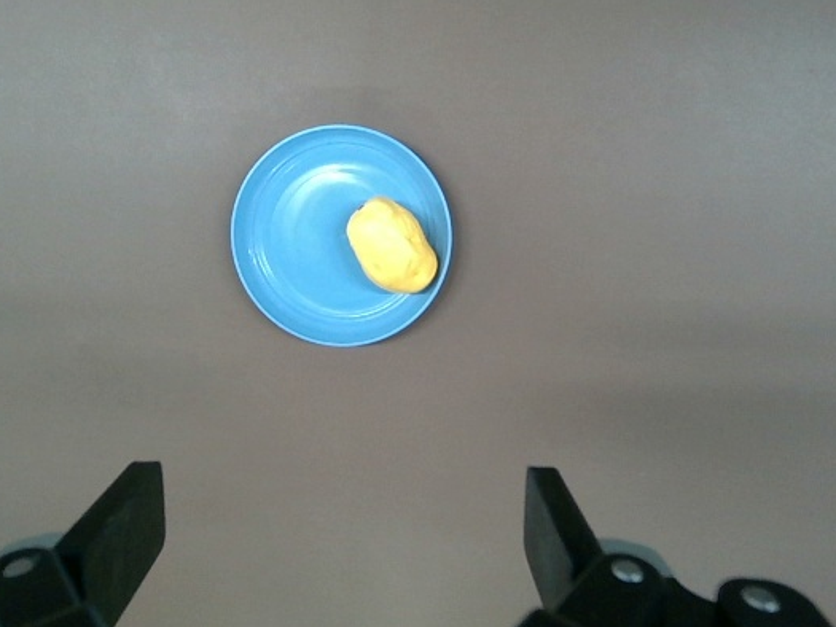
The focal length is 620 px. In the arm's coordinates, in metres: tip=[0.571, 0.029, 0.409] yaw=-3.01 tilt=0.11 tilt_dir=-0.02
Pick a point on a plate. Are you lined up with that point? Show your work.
Plate: at (292, 253)
Spot straight below the gripper: (420, 279)
Offset right in the image ≈ -0.120 m
Offset up in the image ≈ 0.021 m
Image right, in the arm's axes = (cos(yaw), sin(yaw)) = (cos(-3.01), sin(-3.01)) = (-0.991, -0.131)
Image up, in the arm's axes = (-sin(yaw), cos(yaw)) = (0.131, -0.991)
Move = offset right * image right + offset up * image up = -0.120 * (-0.991, -0.131) + 0.021 * (0.131, -0.991) = (0.122, -0.005) m
New position = tip + move = (0.571, 0.029) + (0.122, -0.005) = (0.693, 0.024) m
Distance to move = sqrt(0.122^2 + (-0.005)^2) = 0.122 m
Lined up (within 0.02 m)? 0.122 >= 0.02, so no
